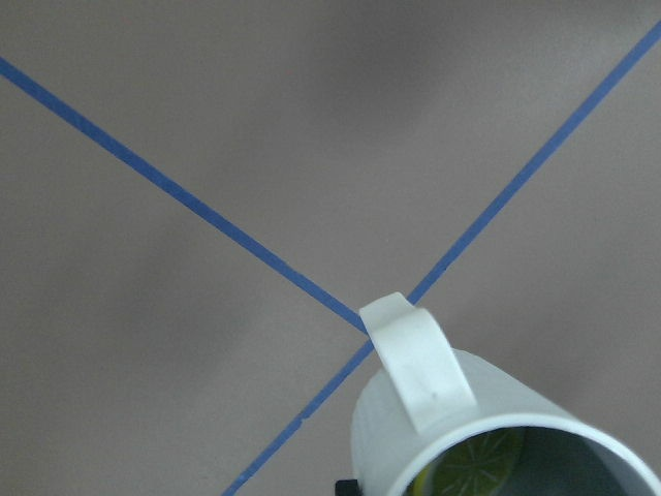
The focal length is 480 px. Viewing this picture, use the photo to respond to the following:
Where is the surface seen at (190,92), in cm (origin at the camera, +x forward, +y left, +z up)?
(32.5, 9.5, 10.7)

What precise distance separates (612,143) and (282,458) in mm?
378

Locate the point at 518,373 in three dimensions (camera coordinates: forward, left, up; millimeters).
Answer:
(425, -166, -109)

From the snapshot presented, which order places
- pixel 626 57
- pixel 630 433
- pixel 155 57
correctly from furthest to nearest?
pixel 630 433 > pixel 626 57 > pixel 155 57

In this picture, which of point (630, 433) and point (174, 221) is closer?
point (174, 221)

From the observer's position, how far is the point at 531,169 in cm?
36.6

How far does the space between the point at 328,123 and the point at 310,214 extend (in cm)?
6.8

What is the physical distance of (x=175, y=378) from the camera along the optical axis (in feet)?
1.293

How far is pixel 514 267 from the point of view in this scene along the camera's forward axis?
1.285ft

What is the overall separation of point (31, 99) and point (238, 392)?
26.4 cm

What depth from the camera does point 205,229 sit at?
0.357 meters

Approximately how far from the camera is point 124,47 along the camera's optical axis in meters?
0.312

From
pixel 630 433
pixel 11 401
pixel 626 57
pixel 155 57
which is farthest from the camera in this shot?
pixel 630 433

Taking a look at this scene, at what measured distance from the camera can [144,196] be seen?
34.4cm

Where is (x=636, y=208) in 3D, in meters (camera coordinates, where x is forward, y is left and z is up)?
(0.385, -0.245, 0.034)

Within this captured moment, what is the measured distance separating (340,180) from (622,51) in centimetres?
22.2

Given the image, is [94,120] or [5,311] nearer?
[94,120]

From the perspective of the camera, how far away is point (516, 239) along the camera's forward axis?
38.4 centimetres

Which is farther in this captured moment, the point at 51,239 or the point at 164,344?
the point at 164,344

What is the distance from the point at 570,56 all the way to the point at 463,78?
7.9cm

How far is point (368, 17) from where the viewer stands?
1.051 feet

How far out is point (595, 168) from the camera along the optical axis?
0.370 metres

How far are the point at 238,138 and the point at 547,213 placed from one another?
0.245 metres
